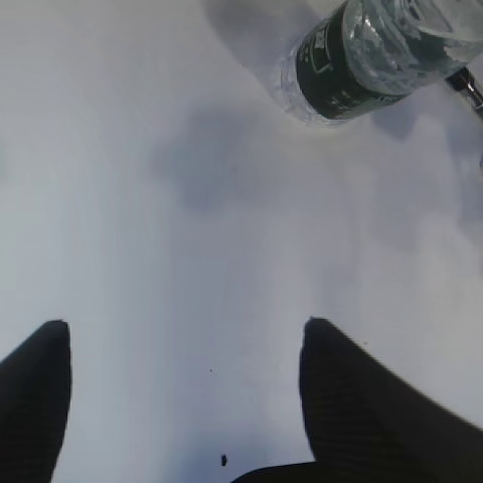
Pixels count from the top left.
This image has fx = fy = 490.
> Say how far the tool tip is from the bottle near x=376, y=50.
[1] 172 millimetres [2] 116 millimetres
[1]
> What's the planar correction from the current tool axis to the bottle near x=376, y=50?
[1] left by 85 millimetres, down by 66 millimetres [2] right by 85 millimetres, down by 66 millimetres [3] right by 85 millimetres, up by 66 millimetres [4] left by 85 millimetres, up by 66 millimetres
[3]
